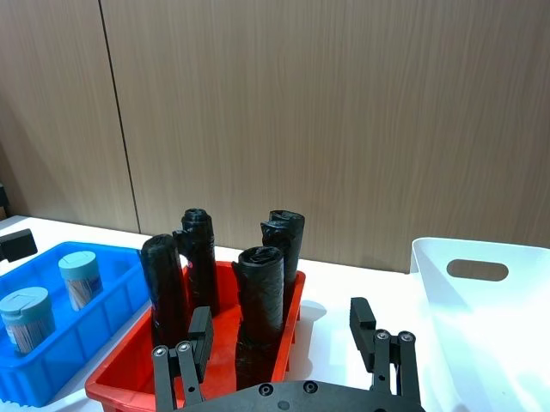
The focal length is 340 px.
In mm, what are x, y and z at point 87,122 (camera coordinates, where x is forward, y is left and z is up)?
(707, 392, 177)

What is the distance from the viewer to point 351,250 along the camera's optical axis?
0.628 meters

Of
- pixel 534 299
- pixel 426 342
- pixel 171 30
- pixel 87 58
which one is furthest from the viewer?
pixel 87 58

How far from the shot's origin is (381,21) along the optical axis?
48.4 cm

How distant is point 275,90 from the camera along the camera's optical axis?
0.566 m

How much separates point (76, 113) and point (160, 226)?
11.58 inches

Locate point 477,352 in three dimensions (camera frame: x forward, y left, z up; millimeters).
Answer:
(435, -265, -190)

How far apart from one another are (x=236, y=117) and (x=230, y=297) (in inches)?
12.26

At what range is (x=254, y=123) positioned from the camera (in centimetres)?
59.8

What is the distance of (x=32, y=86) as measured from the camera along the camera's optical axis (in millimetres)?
716

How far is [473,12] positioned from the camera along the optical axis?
17.63 inches

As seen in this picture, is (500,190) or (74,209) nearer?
(500,190)

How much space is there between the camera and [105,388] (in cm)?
30.8

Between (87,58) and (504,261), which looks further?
(87,58)

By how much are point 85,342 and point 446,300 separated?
49.9 centimetres

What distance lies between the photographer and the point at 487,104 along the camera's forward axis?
0.480 meters

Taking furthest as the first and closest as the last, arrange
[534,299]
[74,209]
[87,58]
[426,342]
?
[74,209]
[87,58]
[534,299]
[426,342]

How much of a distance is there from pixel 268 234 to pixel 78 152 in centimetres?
54.9

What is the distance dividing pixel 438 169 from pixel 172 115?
480 millimetres

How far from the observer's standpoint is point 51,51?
0.672 m

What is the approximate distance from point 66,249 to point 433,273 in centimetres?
58.9

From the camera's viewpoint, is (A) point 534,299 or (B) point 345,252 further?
(B) point 345,252

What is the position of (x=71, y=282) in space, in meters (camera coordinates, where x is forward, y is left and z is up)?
(0.484, 0.291, -0.110)
